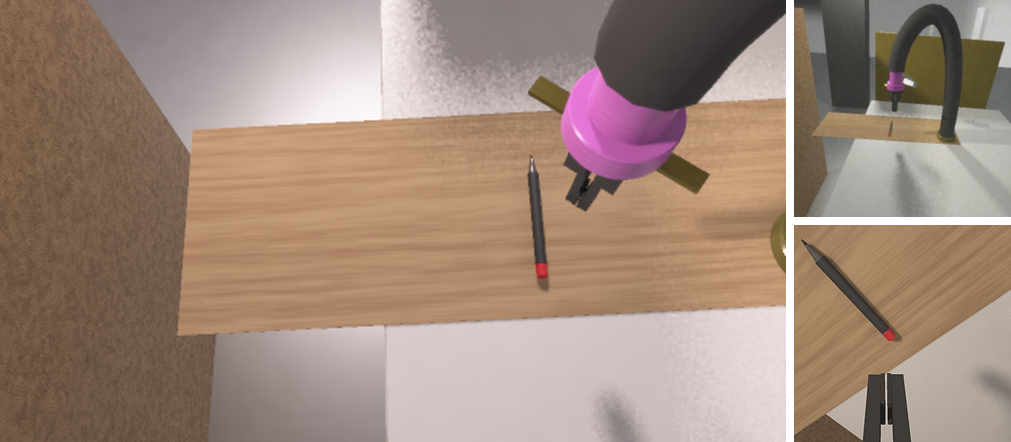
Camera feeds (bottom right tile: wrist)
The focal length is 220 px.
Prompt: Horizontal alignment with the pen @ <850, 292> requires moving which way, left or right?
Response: Left

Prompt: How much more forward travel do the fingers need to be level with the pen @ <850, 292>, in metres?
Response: 0.101 metres

